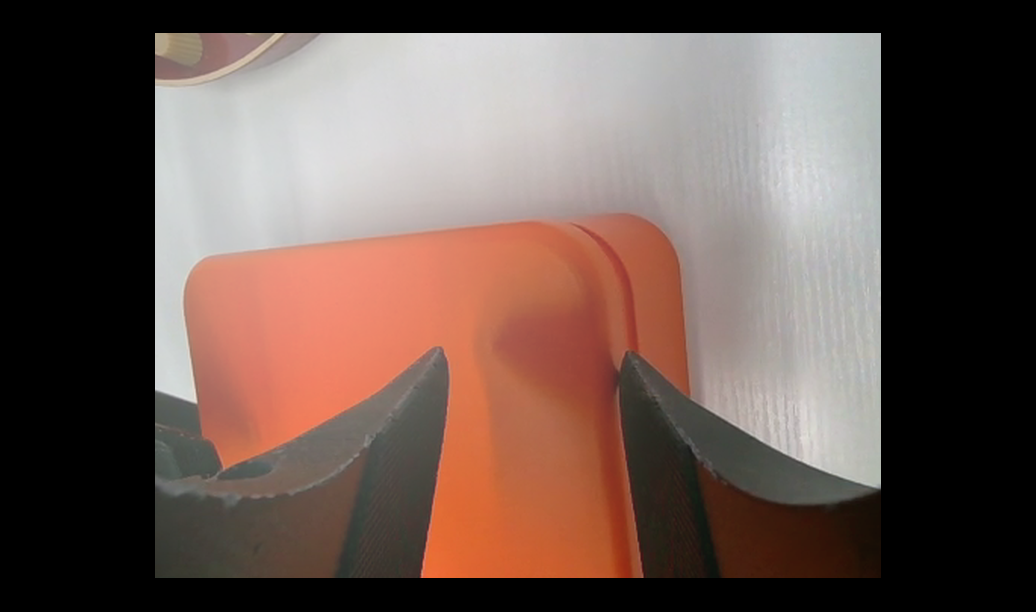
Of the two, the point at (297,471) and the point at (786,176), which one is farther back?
point at (786,176)
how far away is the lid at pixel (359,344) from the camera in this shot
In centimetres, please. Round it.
19
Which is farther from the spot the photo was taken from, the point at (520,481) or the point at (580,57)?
point at (580,57)
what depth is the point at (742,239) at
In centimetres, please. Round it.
19
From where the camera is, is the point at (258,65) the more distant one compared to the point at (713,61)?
Yes
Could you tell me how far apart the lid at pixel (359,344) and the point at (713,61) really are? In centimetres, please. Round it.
14
